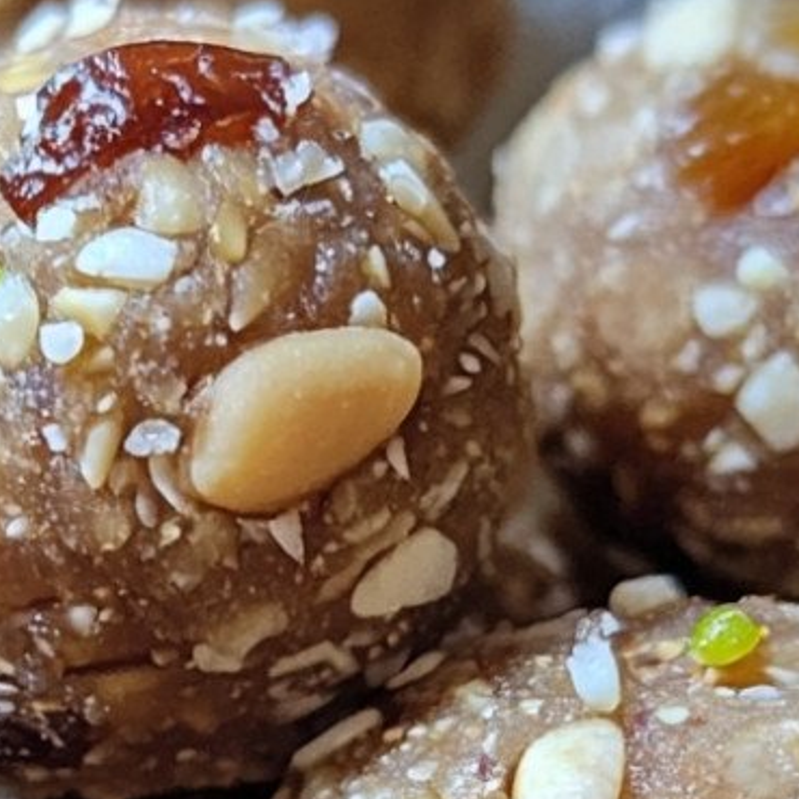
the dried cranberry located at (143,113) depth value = 15 cm.
